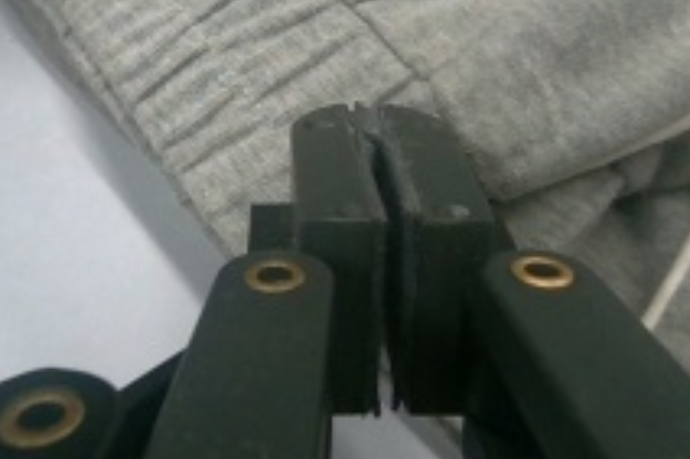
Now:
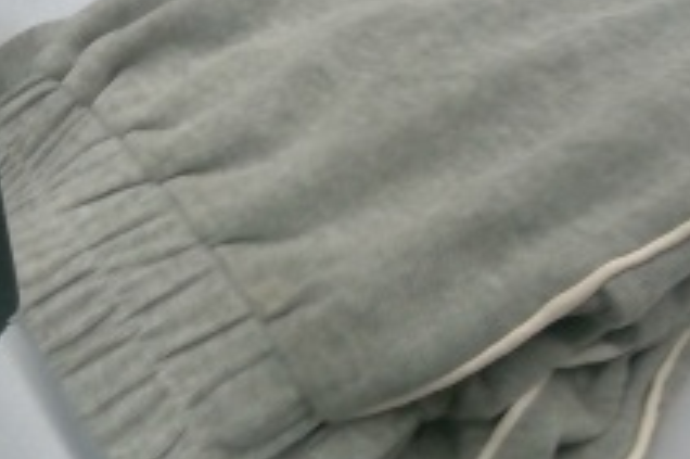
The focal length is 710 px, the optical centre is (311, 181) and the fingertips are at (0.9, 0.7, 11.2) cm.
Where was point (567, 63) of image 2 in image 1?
out of view
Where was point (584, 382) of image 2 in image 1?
out of view
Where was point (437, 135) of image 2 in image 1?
out of view
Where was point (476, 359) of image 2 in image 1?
out of view
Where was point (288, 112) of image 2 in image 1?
out of view
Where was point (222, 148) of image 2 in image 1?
out of view
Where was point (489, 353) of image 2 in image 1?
out of view
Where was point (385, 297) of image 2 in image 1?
[594, 33]
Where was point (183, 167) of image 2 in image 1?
out of view
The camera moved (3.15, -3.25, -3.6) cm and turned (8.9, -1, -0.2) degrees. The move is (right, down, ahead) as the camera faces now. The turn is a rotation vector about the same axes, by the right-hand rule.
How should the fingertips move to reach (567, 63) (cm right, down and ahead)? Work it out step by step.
Match in image 1: out of view, so can't triangulate
Depth by eye ≈ 19.1 cm
Right of the camera = (x - centre x) * depth / focal length = (567 - 311) * 19.1 / 710 = 6.9 cm
Down from the camera = (y - centre y) * depth / focal length = (63 - 181) * 19.1 / 710 = -3.2 cm
From the fingertips = (right, down, depth) - fingertips = (6.9, -3.2, 19.1) - (0.9, 0.7, 11.2) = (6.0, -3.9, 7.9) cm
If I closed now, would that point be between the fingertips? no
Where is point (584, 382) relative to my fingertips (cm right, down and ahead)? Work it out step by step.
Match in image 1: out of view, so can't triangulate
Depth by eye ≈ 16.0 cm
Right of the camera = (x - centre x) * depth / focal length = (584 - 311) * 16.0 / 710 = 6.2 cm
Down from the camera = (y - centre y) * depth / focal length = (382 - 181) * 16.0 / 710 = 4.5 cm
From the fingertips = (right, down, depth) - fingertips = (6.2, 4.5, 16.0) - (0.9, 0.7, 11.2) = (5.3, 3.8, 4.8) cm
If I closed now, would that point be between the fingertips? no
